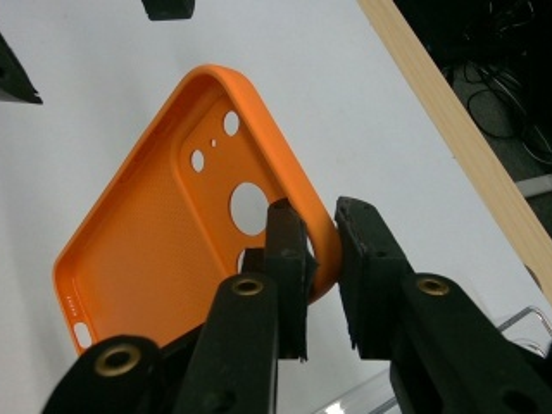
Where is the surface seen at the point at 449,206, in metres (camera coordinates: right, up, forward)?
(0.171, 0.001, 0.363)

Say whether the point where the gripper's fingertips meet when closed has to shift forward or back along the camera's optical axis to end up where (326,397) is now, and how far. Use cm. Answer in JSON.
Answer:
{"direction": "forward", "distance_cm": 13.8}

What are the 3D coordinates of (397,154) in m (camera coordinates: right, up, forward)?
(0.123, 0.053, 0.373)

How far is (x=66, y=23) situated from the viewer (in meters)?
0.317

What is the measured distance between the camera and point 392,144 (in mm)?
377

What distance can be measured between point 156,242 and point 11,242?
16.4 centimetres

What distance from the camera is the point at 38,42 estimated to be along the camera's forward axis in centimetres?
30.1

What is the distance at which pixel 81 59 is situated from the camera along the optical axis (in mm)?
307

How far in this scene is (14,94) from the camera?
99 millimetres

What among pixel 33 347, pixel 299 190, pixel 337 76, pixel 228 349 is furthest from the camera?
pixel 337 76

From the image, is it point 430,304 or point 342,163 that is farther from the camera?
point 342,163

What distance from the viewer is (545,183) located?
1439mm

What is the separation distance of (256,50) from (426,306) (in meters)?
0.360

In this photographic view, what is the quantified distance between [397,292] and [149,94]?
295 mm

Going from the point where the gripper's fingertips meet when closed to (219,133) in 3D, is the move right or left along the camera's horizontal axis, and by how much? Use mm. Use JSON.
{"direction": "left", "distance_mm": 27}

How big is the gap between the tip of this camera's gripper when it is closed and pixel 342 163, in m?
0.243

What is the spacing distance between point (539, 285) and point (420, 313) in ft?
1.367

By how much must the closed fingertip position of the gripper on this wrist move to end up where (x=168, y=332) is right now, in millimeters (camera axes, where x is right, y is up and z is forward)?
(-51, -38, 23)

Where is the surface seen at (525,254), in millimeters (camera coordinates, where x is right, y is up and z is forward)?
(272, -52, 399)

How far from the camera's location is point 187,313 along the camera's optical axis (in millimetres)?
123

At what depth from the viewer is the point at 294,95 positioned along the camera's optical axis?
1.195 feet

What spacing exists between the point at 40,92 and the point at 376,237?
0.299 metres

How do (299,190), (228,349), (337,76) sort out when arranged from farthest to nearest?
(337,76)
(299,190)
(228,349)

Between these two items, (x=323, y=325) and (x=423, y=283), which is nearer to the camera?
(x=423, y=283)

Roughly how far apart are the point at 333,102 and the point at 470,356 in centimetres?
35.1

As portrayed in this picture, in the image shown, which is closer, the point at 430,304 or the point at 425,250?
the point at 430,304

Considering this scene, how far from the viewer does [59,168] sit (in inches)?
10.36
